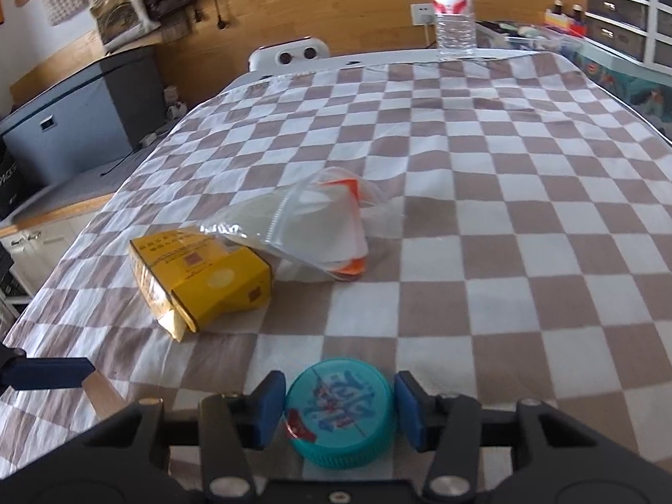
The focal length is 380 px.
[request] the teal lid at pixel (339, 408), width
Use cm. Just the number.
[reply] 4
